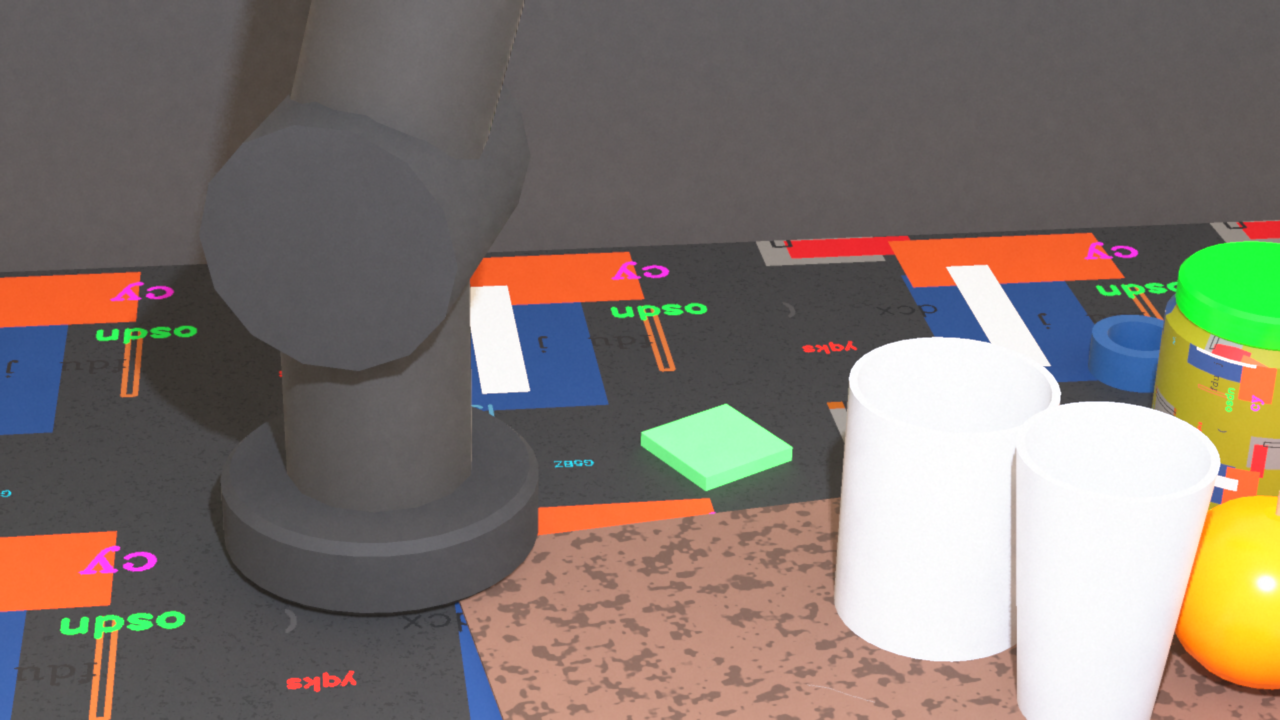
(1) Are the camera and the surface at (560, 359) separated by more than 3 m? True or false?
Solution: False
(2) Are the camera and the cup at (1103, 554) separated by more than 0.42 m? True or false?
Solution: True
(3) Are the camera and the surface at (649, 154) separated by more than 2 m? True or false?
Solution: False
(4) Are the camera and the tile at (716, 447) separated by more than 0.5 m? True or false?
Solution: True
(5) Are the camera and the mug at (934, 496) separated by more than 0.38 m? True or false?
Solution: True
